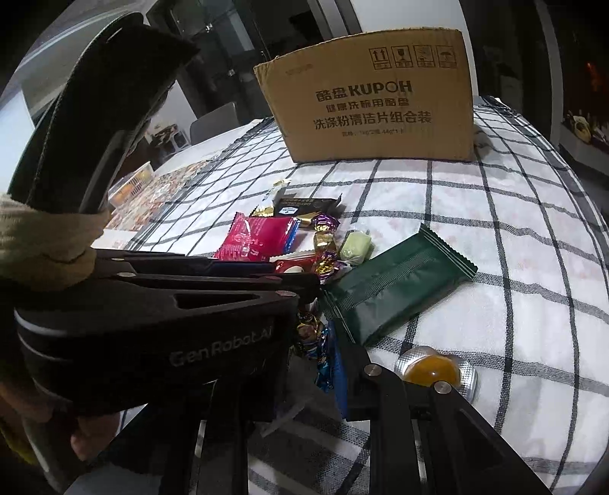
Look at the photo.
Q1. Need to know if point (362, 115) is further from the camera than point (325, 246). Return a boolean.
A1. True

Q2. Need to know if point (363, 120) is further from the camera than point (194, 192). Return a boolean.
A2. False

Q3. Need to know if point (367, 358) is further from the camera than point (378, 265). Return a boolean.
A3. False

